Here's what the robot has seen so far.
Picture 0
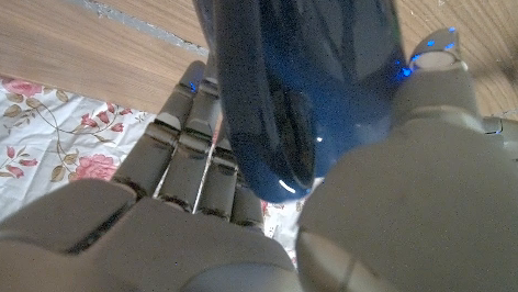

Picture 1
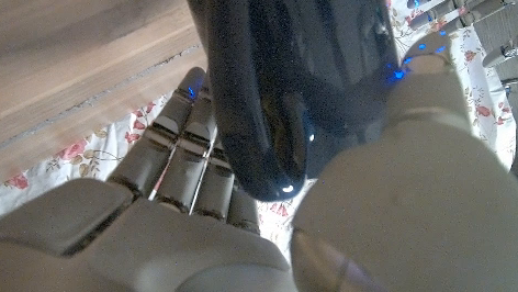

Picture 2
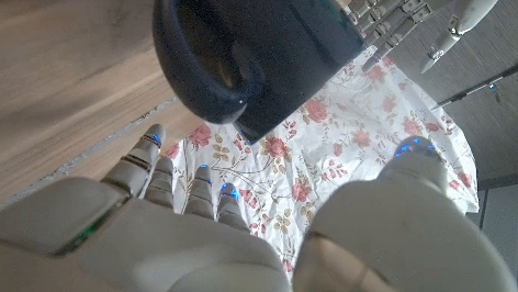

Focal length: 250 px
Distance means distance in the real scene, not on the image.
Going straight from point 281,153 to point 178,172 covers 28.3 cm.
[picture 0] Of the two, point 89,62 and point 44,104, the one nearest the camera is point 89,62.
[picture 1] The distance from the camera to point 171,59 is 29.3 cm.
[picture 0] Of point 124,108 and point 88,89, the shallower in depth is point 88,89.
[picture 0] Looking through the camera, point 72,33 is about 29.7 cm away.
